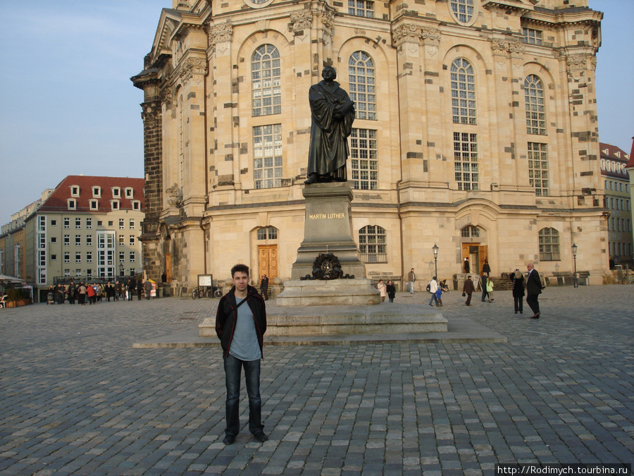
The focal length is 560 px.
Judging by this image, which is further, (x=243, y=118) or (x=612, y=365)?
(x=243, y=118)

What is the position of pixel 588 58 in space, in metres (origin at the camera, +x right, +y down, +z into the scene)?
(21.15, -13.93, 43.88)

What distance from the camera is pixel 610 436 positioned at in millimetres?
5391

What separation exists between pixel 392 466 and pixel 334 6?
3739 cm

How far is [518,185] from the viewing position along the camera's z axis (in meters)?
40.2

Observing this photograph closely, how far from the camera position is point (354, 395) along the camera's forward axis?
24.1ft

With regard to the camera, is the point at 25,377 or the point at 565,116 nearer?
the point at 25,377

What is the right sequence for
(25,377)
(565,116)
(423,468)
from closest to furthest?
(423,468), (25,377), (565,116)

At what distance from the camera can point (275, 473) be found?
479 cm

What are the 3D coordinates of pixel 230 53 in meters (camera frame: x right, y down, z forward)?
(-5.73, -12.12, 37.12)

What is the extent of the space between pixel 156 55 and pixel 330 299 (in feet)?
148

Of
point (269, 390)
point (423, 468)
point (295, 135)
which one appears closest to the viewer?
point (423, 468)

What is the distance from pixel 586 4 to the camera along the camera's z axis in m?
44.9

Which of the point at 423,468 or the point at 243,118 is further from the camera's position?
the point at 243,118

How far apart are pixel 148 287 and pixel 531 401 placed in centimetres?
4045

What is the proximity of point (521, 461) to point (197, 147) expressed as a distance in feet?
128

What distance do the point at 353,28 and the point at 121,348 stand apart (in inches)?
1225

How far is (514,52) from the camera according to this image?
41031 mm

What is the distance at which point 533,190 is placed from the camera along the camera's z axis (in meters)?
40.7

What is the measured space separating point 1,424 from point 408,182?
32.4 meters

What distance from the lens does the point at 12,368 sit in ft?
34.6

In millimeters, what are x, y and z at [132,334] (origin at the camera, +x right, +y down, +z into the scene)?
(-5129, 2687, 15688)

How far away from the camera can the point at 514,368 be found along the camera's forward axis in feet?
28.7
